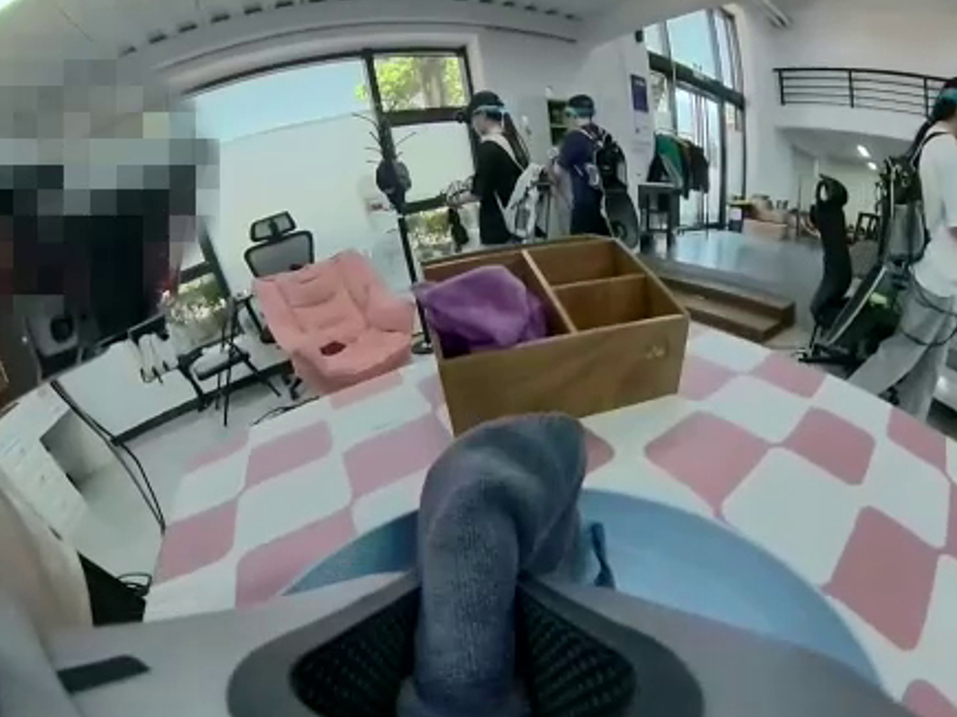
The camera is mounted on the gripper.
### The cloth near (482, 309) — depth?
8.5 inches from the camera.

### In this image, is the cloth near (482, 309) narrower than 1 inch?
no

